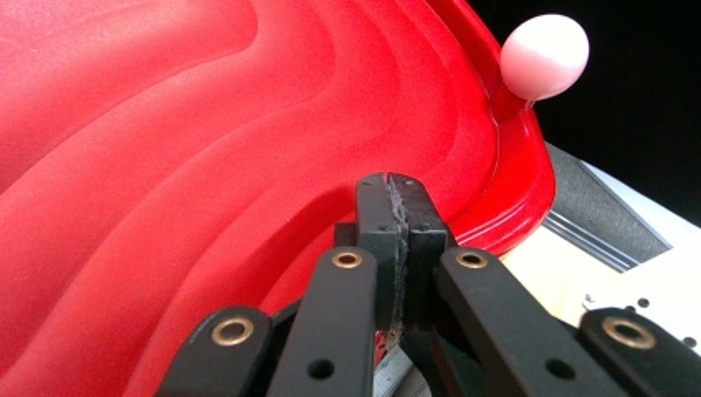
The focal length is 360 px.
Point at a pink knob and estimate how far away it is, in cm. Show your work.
Position in the image: (546, 53)
Edge pixels: (516, 29), (571, 84)
Apparent size = √((571 − 516)² + (84 − 29)²) = 78 px
Physical size ≈ 3.0 cm
Distance from the camera = focal length × physical size / apparent size = 360 × 3.0 / 78 = 13.8 cm
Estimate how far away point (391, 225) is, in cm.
8.1
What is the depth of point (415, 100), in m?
0.148
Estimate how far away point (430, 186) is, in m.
0.139
